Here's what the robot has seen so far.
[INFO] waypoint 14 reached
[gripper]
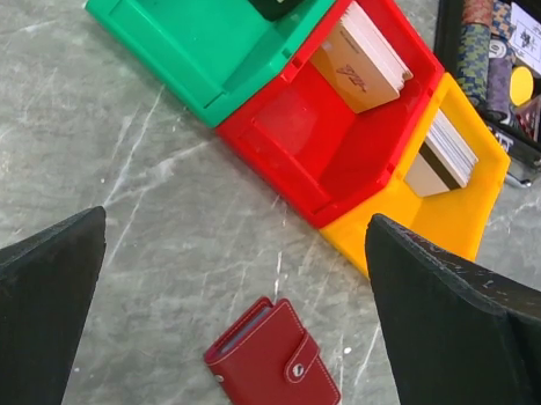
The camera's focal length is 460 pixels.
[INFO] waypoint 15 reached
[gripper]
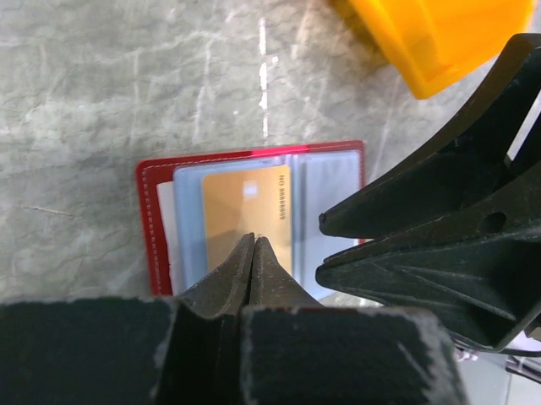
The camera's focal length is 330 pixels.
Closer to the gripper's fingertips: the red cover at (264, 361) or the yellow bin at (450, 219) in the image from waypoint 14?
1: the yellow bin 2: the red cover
2
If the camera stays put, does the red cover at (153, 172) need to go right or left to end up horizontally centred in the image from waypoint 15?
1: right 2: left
1
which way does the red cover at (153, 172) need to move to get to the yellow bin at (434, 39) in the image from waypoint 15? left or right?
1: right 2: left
1
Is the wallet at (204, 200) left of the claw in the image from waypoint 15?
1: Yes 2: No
1
